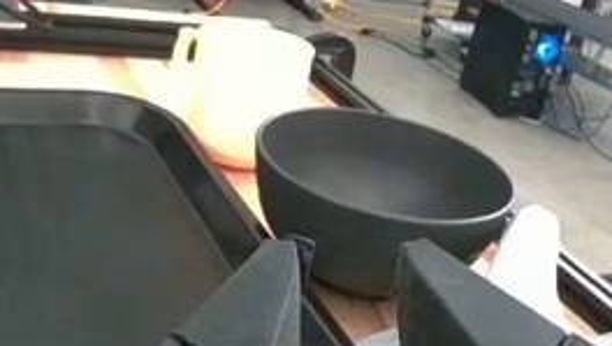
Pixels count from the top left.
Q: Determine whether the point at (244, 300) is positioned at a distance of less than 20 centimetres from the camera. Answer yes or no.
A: Yes
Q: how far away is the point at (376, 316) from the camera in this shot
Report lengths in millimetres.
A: 406 millimetres
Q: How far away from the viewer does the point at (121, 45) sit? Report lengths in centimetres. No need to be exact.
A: 76 centimetres
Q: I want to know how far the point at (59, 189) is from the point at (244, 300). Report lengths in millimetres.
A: 426 millimetres
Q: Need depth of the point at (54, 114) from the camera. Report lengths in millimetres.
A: 566 millimetres
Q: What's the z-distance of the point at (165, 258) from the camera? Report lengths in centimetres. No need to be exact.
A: 43 centimetres
